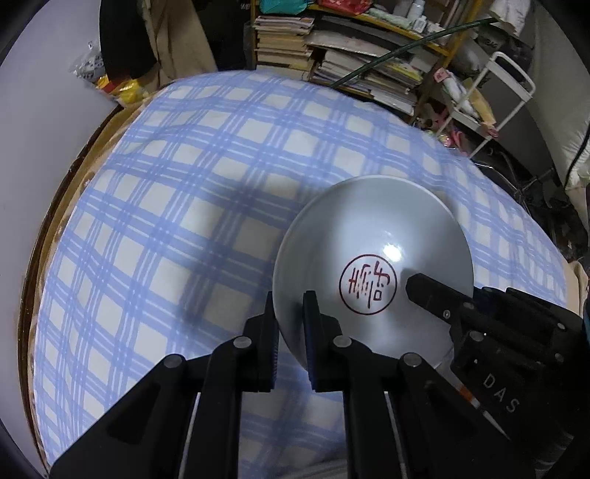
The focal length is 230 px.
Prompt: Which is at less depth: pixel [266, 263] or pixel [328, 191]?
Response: pixel [328, 191]

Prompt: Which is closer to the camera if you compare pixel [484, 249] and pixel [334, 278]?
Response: pixel [334, 278]

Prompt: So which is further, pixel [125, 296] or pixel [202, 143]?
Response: pixel [202, 143]

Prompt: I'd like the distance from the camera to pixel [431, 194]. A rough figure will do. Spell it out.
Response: twelve centimetres

